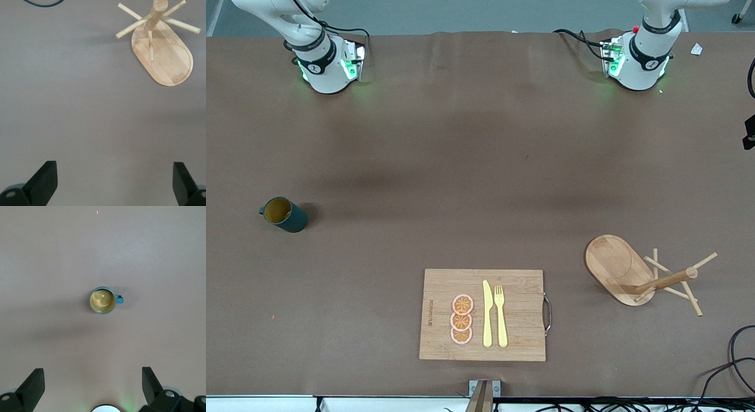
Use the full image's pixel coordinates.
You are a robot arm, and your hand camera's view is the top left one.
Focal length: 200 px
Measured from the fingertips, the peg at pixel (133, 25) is 27.8 centimeters away.
